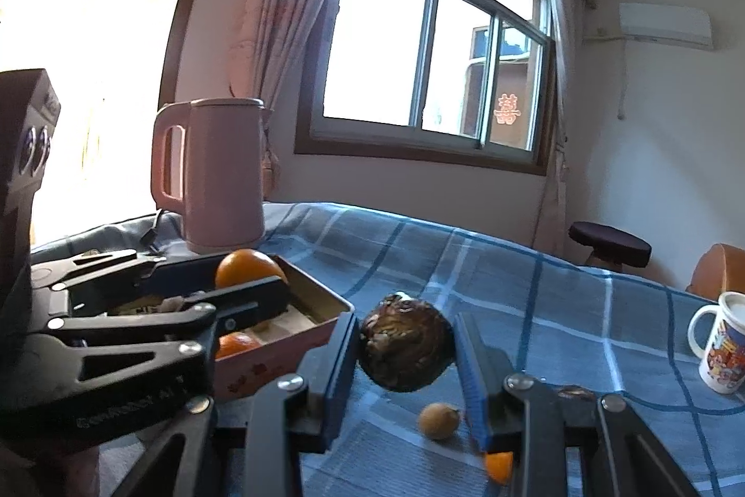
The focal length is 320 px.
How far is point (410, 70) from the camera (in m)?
1.47
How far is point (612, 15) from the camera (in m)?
1.71
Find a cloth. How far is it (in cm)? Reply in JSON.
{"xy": [393, 495], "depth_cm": 14.0}
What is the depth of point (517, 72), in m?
1.98
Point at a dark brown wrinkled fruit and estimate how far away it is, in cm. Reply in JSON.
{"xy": [408, 348], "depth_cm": 11.0}
